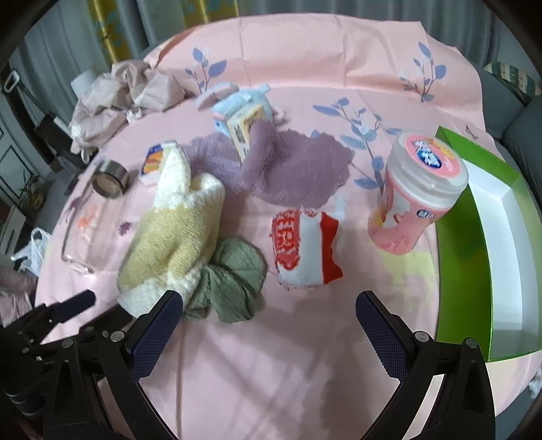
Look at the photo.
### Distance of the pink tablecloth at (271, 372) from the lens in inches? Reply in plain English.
Close to 5.4 inches.

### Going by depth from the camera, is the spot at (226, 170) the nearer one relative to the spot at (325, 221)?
no

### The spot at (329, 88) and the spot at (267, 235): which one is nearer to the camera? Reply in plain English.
Going with the spot at (267, 235).

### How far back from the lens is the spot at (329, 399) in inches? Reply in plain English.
Depth: 4.7 inches.

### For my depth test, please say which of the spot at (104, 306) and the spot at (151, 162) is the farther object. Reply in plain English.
The farther one is the spot at (151, 162).

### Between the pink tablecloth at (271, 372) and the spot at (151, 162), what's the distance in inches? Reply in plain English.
Just about 11.8 inches.

